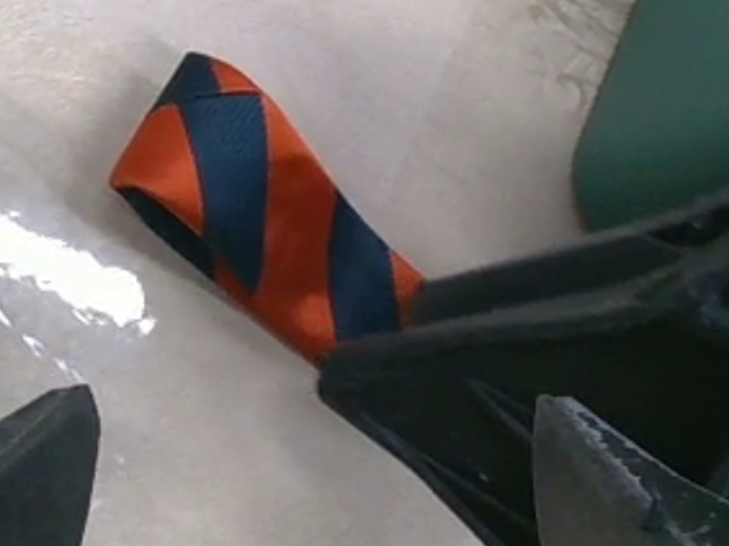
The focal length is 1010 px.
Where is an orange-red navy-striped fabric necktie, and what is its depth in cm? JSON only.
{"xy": [215, 171], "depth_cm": 21.6}
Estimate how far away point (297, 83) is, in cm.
26.1
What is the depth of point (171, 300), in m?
0.239
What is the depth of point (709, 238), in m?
0.208
